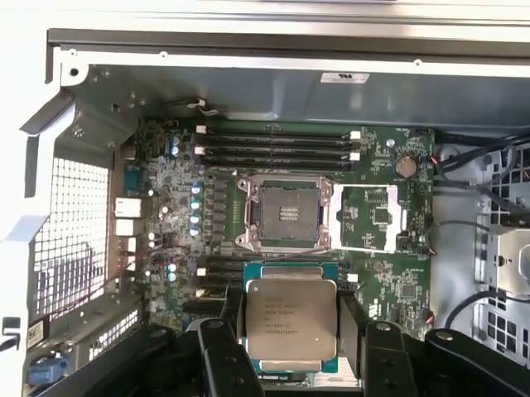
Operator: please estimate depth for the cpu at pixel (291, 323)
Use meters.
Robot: About 0.154 m from the camera.
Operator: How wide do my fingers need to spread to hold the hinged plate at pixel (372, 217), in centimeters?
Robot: roughly 6.8 cm
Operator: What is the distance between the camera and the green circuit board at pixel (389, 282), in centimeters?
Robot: 32.5 cm.
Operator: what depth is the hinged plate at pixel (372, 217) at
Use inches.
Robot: About 12.8 in.
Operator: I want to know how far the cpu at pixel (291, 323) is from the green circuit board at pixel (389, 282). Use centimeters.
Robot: It comes to 20.5 cm.
